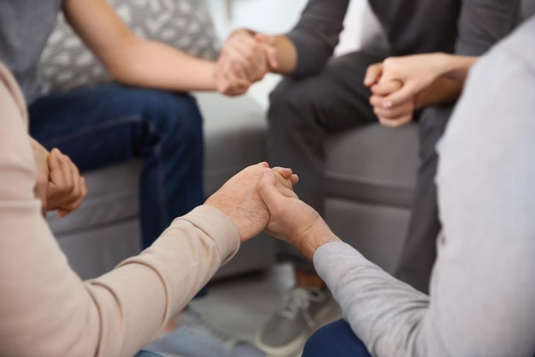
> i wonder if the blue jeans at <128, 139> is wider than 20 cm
yep
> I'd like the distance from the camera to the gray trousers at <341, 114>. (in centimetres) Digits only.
248
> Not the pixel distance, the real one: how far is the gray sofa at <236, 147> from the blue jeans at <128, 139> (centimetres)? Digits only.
36
